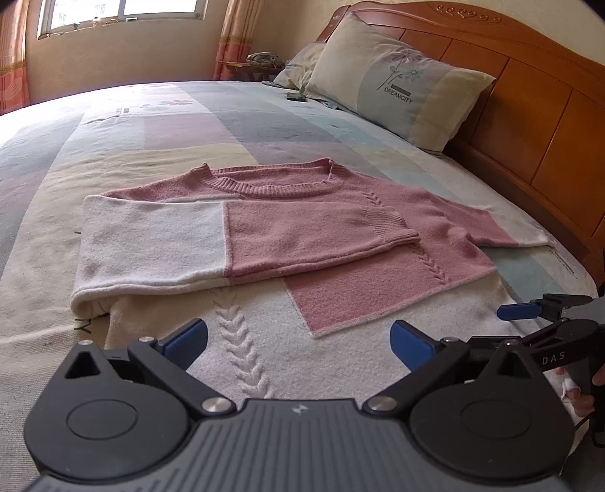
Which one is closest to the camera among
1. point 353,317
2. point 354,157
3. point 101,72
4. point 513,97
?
point 353,317

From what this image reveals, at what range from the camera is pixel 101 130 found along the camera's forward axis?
44.1 centimetres

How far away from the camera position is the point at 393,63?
74.3 cm

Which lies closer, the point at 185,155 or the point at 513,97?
the point at 185,155

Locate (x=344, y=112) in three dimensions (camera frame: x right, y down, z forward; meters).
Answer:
(0.168, -0.544, 0.966)

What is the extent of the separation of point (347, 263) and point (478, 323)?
159 millimetres

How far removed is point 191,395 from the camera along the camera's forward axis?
0.064m

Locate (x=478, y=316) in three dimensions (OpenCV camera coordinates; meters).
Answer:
(0.196, 0.066, 0.260)

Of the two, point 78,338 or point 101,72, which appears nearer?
point 78,338

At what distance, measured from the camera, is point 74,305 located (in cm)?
15.5

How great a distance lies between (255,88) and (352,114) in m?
0.503

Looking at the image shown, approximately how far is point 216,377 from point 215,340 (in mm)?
30

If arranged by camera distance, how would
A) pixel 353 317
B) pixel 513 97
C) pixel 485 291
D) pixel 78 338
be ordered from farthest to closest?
pixel 513 97 > pixel 485 291 > pixel 353 317 > pixel 78 338

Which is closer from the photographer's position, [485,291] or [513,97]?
[485,291]

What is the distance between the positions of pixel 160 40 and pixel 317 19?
3.958 ft

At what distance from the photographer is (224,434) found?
0.050 metres

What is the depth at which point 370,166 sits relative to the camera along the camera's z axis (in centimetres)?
52.7

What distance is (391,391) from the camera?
65 mm

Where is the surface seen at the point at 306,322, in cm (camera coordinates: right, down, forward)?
(0.5, 5.1, 21.5)

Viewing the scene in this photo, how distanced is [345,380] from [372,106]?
91.4 centimetres

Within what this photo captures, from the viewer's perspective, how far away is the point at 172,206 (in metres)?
0.284

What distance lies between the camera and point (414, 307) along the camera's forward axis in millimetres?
250

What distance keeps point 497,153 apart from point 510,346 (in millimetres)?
917
